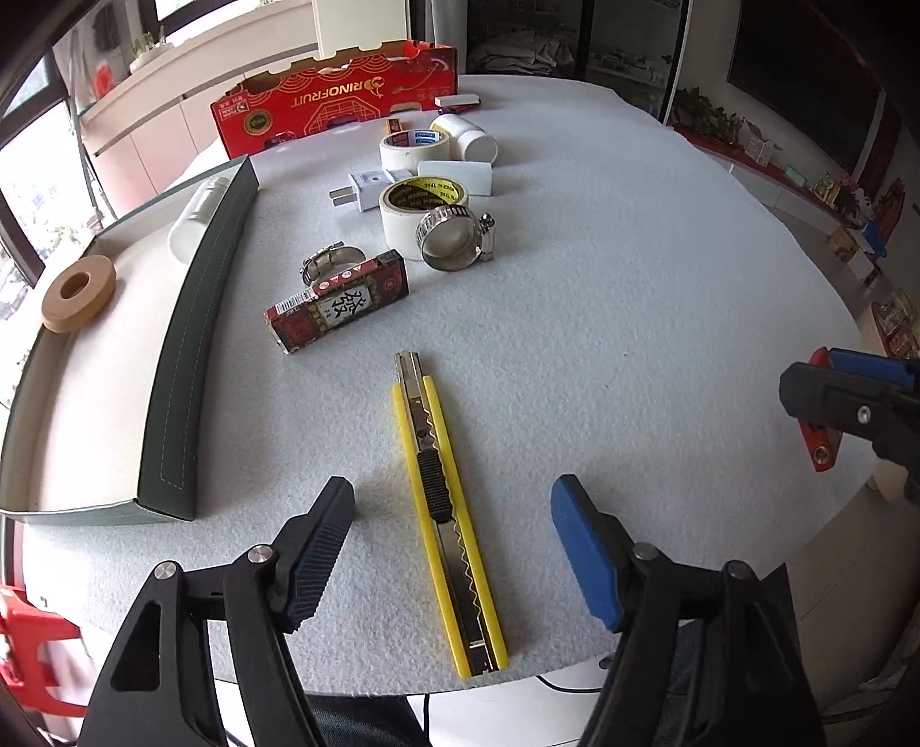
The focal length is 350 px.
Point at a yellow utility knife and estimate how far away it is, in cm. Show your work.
Location: (458, 574)
Edge pixels: (419, 519), (466, 506)
Size in the image = √((466 - 419)² + (519 - 506)²) = 49 px
Real size ≈ 1.6 cm
Distance from the camera = focal length · real size / size in the image = 350 · 1.6 / 49 = 11.4 cm
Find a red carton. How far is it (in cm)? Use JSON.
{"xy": [356, 97], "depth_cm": 29.1}
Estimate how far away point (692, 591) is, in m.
0.058
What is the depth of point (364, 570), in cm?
10.9
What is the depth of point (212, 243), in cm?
16.4
